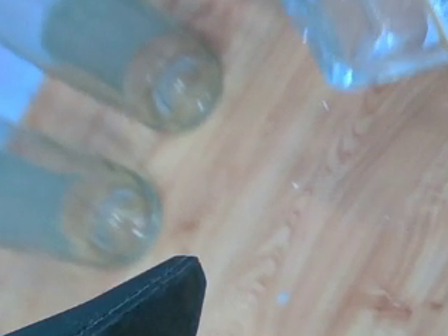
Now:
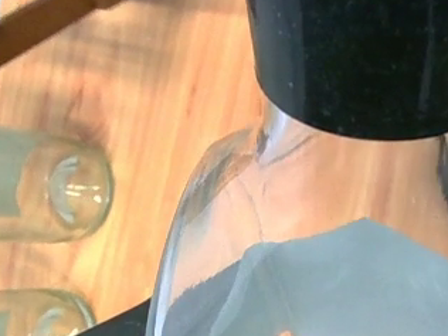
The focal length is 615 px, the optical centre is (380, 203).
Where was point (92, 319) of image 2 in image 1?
[159, 212]
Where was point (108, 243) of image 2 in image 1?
[195, 147]
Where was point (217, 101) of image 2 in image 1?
hidden
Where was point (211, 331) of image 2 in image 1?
moved
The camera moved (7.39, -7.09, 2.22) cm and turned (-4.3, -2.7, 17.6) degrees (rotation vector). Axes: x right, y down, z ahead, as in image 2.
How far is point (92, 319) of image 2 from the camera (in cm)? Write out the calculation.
Same point in image 1: (159, 212)
Lens distortion: small
With the camera's turn undone = (159, 212) rotated by (4.3, 2.7, -17.6) degrees = (197, 228)
Disparity in x = 197 - 92 = 105 px
Pixels from centre = 197 - 380 = -183 px
Depth = (focal length · move right - pixels from centre · move ahead) / disparity = (615 · 7.39 - (-183) · 2.22) / 105 = (4544.85 - (-406.26)) / 105 = 4951.11 / 105 = 47.2 cm
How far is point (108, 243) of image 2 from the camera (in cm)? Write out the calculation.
Same point in image 1: (195, 147)
Lens distortion: small
With the camera's turn undone = (195, 147) rotated by (4.3, 2.7, -17.6) degrees = (210, 156)
Disparity in x = 210 - 108 = 102 px
Pixels from centre = 210 - 380 = -170 px
Depth = (focal length · move right - pixels from centre · move ahead) / disparity = (615 · 7.39 - (-170) · 2.22) / 102 = (4544.85 - (-377.4)) / 102 = 4922.25 / 102 = 48.3 cm
